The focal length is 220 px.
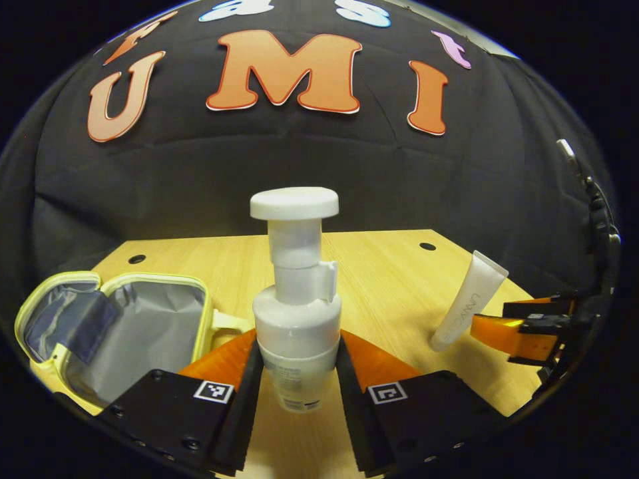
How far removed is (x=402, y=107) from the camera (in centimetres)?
48.7

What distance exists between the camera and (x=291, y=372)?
0.10 metres

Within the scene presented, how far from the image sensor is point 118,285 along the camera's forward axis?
0.863 feet

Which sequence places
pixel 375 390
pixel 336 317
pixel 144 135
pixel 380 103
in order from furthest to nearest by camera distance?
pixel 380 103 > pixel 144 135 > pixel 336 317 > pixel 375 390

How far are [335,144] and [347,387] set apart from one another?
573mm

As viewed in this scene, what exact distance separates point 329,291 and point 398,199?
67.0cm

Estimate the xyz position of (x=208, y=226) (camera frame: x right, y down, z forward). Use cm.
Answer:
(-33.7, -4.7, 58.7)

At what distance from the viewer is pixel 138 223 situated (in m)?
0.51

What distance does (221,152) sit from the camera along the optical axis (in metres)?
0.46

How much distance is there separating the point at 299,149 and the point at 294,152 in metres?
0.02

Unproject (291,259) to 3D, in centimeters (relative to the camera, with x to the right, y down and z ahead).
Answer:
(-1.2, 0.9, 8.6)

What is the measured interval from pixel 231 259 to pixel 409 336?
1.542 ft

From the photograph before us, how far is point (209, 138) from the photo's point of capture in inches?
16.75

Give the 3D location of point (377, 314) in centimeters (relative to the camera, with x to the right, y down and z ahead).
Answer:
(11.4, 16.0, 37.3)

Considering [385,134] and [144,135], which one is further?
[385,134]

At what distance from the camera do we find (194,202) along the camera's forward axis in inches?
20.69

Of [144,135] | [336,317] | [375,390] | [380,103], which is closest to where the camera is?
[375,390]

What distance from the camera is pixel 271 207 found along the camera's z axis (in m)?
0.08

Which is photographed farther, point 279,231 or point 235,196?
point 235,196

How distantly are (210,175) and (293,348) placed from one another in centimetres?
54.8

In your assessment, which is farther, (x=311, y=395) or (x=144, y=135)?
(x=144, y=135)

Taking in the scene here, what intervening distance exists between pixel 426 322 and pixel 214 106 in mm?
714

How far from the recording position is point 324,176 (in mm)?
567
